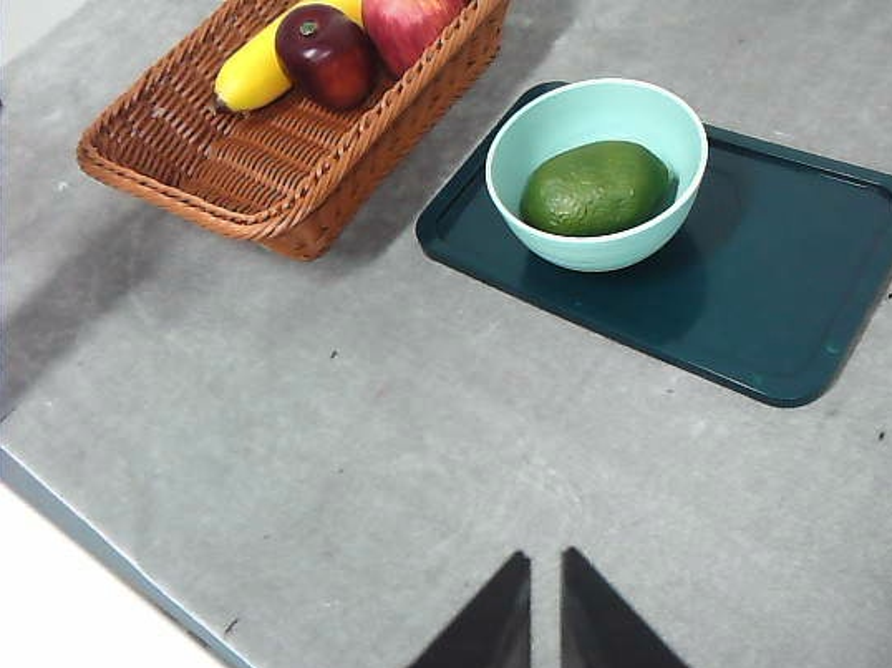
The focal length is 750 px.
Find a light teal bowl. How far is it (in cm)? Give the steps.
Location: (678, 135)
Edge pixels: (497, 131), (690, 208)
Size in pixels = sqrt((690 - 497)^2 + (208 - 131)^2) = 208 px
Physical size ≈ 11.7 cm
Distance = focal length * physical size / size in pixels = 750 * 11.7 / 208 = 42.2 cm
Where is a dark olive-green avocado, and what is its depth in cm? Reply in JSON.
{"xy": [596, 186], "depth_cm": 39.9}
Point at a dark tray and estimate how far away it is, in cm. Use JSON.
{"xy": [795, 249], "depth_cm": 42.0}
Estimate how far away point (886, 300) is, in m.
0.398
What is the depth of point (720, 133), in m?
0.470
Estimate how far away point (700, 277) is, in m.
0.423
